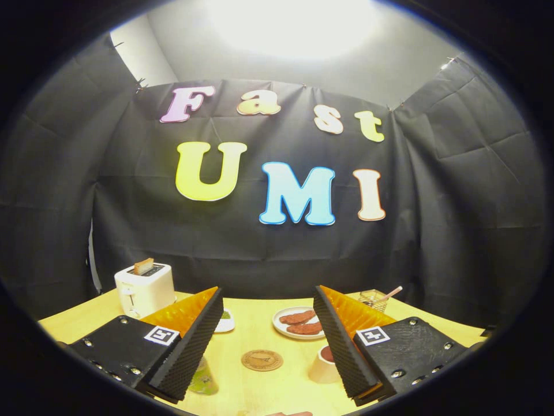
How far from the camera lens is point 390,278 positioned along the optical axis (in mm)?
829

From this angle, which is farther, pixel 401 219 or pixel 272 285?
pixel 401 219

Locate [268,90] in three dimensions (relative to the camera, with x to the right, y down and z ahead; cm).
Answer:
(-4.2, -77.4, 88.6)

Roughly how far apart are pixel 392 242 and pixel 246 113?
1070mm

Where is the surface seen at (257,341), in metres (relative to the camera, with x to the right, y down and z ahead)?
(-0.045, 0.375, 0.352)

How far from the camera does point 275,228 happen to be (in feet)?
2.502

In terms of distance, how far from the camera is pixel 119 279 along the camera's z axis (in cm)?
33.2

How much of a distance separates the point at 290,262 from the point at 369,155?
0.757 meters

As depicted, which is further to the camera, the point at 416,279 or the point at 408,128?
the point at 408,128

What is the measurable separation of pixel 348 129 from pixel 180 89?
3.354 feet

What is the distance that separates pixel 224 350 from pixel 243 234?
0.506 m

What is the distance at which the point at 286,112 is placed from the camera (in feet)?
2.853

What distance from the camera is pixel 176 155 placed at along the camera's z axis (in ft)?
2.421

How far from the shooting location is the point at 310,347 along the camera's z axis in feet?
1.101

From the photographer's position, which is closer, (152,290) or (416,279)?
(152,290)

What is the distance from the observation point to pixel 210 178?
75.2 cm

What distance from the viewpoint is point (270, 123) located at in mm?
841
